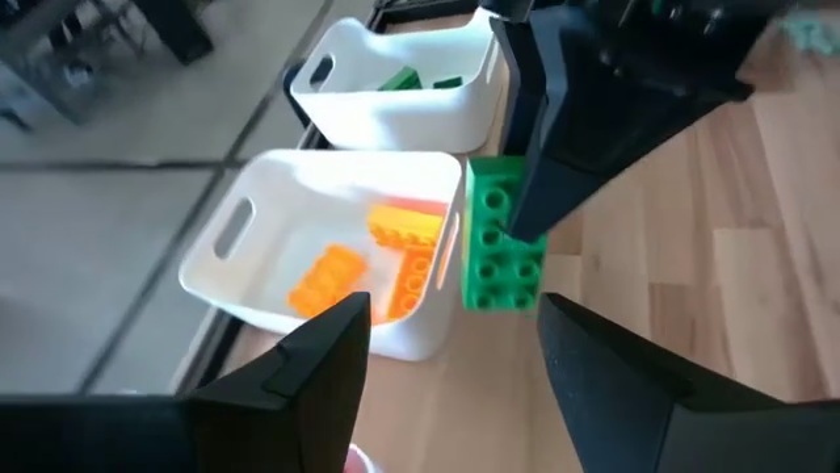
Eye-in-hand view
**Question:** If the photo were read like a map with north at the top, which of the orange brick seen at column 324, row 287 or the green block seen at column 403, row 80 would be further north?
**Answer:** the green block

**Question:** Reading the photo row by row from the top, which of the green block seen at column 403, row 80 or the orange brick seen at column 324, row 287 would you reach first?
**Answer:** the green block

